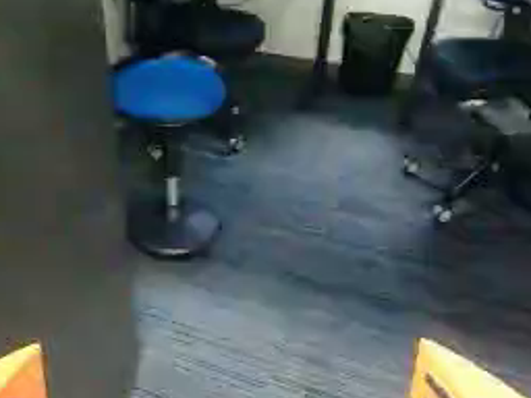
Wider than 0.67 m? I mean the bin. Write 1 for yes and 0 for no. 0
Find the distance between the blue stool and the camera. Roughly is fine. ~1.3 m
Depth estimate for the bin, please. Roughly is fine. ~2.6 m
